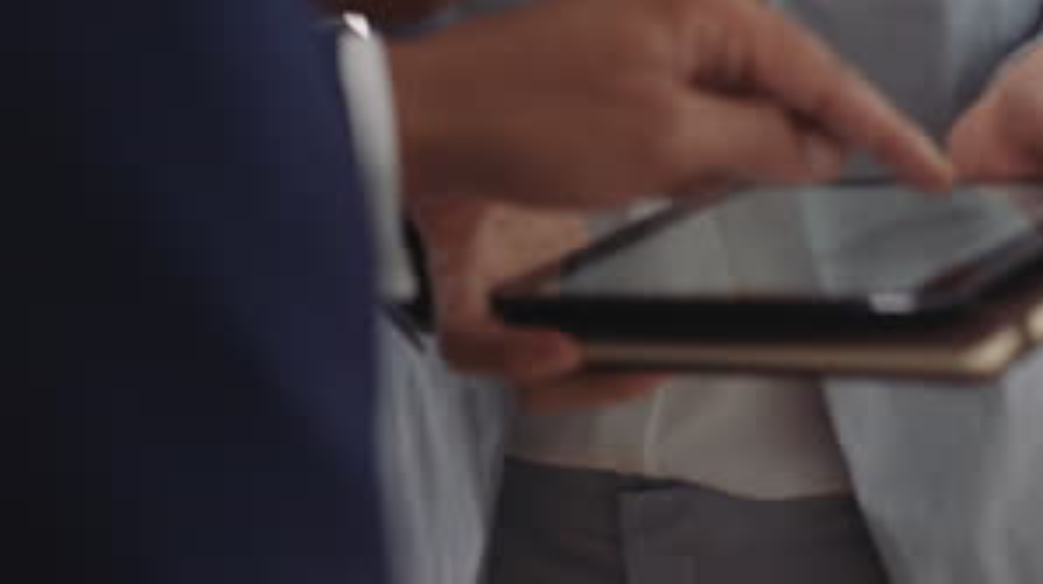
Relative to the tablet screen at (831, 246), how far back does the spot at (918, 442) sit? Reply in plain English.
The spot at (918, 442) sits deeper in the scene than the tablet screen at (831, 246), by 17.3 cm.
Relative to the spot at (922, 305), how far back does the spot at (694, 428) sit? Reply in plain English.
The spot at (694, 428) sits deeper in the scene than the spot at (922, 305), by 30.9 cm.
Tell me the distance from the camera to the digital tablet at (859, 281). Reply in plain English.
As far as I can tell, the digital tablet at (859, 281) is 108.0 cm from the camera.
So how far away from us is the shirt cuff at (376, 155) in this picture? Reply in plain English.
The shirt cuff at (376, 155) lies at roughly 98.0 cm from the camera.
